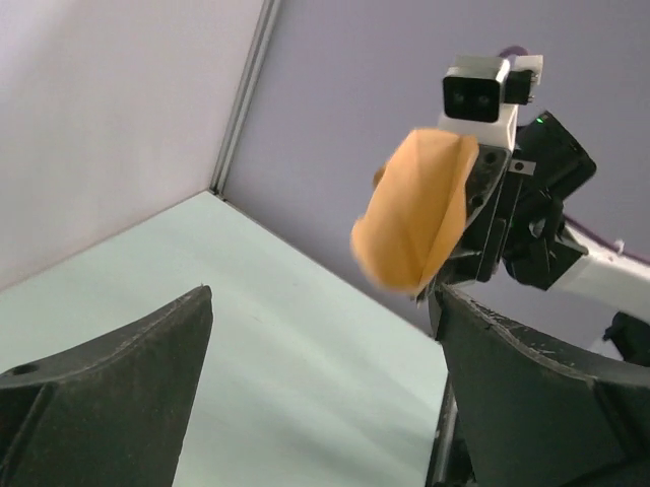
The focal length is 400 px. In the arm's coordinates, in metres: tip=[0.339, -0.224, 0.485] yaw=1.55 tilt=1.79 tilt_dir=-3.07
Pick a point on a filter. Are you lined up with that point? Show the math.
Filter: pixel (414, 209)
Spot straight below the gripper: below the image
Gap right in the image ≈ 0.039 m
Gap up in the image ≈ 0.055 m
Image right, in the arm's axes = (cos(yaw), sin(yaw)) = (cos(1.55), sin(1.55)) = (0.021, 1.000)
Image up, in the arm's axes = (-sin(yaw), cos(yaw)) = (-1.000, 0.021)
Move = gap right × image right + gap up × image up = 0.039 × (0.021, 1.000) + 0.055 × (-1.000, 0.021) = (-0.054, 0.040) m
New position = tip + move = (0.339, -0.224) + (-0.054, 0.040) = (0.285, -0.184) m
Distance to move = √((-0.054)² + 0.040²) = 0.067 m
Lined up (within 0.02 m)? 0.067 ≥ 0.02, so no
